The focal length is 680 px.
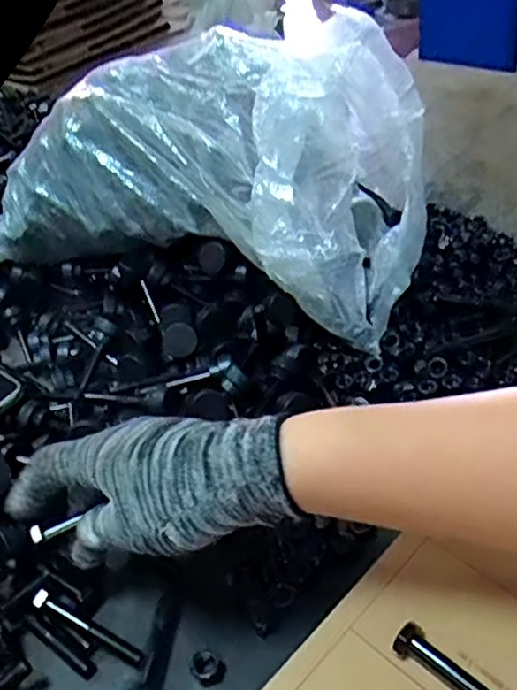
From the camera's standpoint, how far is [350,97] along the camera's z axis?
1.904 feet

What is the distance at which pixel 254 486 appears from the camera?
292 mm

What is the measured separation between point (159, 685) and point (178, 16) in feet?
4.128

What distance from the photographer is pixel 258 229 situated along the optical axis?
0.506m

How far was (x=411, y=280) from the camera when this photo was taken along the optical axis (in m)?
0.551

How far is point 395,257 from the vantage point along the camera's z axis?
0.549 meters

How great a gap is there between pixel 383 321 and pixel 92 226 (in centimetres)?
25.6

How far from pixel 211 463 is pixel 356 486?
0.064 meters

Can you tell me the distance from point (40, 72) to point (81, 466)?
1.001 meters

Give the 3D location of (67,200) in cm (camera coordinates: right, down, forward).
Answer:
(-16.1, -12.2, 57.1)

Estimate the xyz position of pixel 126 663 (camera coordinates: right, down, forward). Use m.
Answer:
(-0.074, 0.178, 0.368)

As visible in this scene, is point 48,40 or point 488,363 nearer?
point 488,363

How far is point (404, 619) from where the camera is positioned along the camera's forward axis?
33.9 centimetres

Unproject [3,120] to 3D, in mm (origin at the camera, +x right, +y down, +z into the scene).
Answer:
(-342, -300, 910)

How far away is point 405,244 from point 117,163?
0.238 metres

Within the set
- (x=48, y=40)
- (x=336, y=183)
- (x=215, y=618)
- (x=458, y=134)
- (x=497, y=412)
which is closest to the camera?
(x=497, y=412)

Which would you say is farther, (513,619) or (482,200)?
(482,200)

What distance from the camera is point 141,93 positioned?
22.65 inches

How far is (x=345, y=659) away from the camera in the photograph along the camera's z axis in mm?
330

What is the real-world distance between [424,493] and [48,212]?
1.420 ft

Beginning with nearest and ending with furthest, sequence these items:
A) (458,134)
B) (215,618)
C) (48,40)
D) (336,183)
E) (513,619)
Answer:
(513,619), (215,618), (336,183), (458,134), (48,40)

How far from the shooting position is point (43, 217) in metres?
0.591
